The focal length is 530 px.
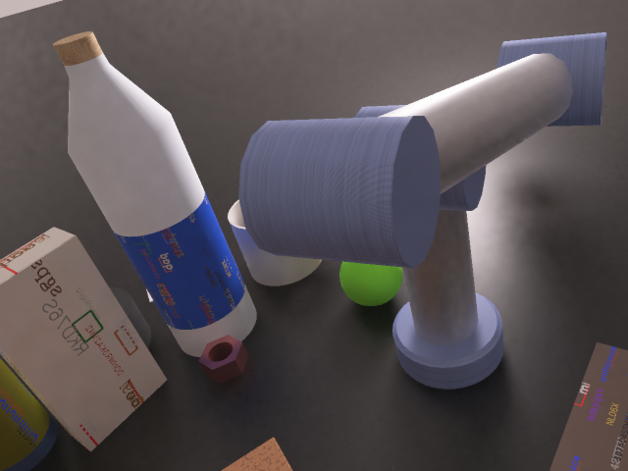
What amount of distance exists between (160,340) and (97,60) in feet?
0.995

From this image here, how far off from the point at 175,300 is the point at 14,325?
132 millimetres

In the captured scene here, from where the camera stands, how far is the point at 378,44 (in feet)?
4.260

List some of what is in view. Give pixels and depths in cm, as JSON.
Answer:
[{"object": "box", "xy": [63, 334], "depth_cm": 44.8}, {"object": "nut", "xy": [221, 352], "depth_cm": 53.8}, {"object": "bottle", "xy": [152, 199], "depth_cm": 45.0}]

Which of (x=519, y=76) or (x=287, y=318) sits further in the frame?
(x=287, y=318)

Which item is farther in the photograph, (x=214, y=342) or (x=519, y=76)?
(x=214, y=342)

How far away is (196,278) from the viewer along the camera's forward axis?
1.637 ft

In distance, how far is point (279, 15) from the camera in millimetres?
1865

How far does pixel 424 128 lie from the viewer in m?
0.250

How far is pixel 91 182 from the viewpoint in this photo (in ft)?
1.459

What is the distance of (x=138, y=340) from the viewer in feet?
1.654

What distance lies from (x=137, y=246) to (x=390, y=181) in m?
0.318

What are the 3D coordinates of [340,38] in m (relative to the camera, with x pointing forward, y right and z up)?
(1.424, 0.074, 0.530)

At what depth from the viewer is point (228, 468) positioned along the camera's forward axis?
41.3cm

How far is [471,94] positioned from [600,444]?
0.808 feet

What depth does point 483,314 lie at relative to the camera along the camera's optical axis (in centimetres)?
45.0

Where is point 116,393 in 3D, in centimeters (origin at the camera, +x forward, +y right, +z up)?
(49.7, -18.0, -14.5)

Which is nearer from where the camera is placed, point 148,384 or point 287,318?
point 148,384
